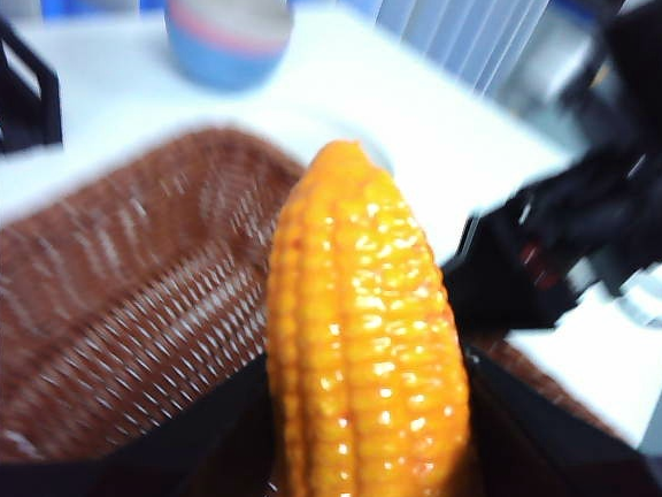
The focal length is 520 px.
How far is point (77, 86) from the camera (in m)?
0.566
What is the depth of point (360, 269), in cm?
9.6
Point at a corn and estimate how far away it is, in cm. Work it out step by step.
Pixel: (369, 385)
Opposite edges: (268, 345), (454, 330)
Span in pixels = sqrt((454 - 268)**2 + (345 - 330)**2) = 187 px
Physical span ~ 3.6 cm
Distance from the camera = focal length * physical span / span in pixels = 520 * 3.6 / 187 = 10.0 cm
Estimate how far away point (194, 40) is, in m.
0.582
